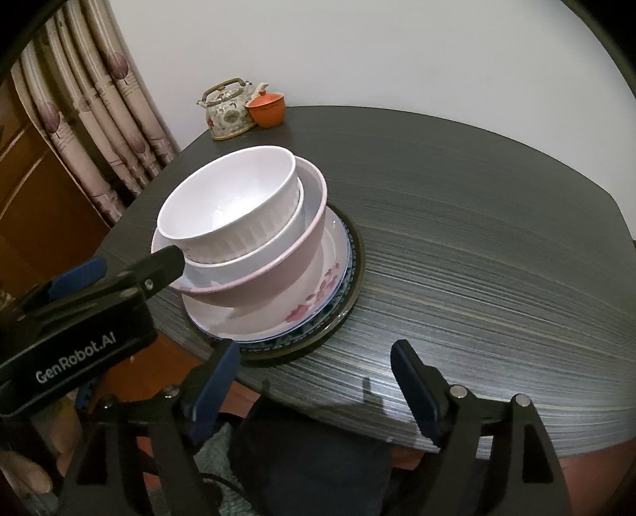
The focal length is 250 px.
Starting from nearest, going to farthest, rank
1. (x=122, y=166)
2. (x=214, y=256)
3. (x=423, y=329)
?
(x=214, y=256) < (x=423, y=329) < (x=122, y=166)

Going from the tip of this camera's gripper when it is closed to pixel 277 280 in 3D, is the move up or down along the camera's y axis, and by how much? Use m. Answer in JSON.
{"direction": "up", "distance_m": 0.032}

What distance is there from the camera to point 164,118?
0.696 metres

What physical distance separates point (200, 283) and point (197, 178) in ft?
0.334

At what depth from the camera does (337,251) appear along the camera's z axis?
0.217 m

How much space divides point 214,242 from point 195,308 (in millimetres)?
102

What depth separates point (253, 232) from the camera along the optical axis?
132mm

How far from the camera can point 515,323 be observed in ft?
0.571

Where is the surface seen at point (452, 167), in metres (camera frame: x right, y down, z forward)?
(0.215, -0.162, 0.304)

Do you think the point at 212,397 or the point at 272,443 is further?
the point at 272,443

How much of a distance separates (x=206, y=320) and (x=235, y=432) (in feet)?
0.389

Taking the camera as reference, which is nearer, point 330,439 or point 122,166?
point 330,439

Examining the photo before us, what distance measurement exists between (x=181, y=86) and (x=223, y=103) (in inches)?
14.32

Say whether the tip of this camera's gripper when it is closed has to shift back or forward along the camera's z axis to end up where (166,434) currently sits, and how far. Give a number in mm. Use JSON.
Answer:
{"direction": "back", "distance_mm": 79}

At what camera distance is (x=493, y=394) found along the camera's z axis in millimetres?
145

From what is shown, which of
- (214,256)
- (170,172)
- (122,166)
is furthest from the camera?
(122,166)

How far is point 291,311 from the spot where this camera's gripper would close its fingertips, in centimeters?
6.9

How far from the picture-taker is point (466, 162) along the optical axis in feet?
1.011

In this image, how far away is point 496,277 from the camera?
20.4cm

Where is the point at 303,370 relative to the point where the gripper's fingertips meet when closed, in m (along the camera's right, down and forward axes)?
(-0.008, 0.046, 0.066)

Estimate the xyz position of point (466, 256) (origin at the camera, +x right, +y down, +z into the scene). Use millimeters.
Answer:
(165, -18, 224)

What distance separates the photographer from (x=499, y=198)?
0.260 meters

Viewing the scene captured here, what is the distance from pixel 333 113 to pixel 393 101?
14.1 cm

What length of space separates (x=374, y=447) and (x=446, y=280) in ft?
0.548

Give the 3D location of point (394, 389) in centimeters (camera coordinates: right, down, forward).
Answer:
(6.7, 9.3, 17.3)

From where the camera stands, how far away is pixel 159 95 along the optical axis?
0.598 meters
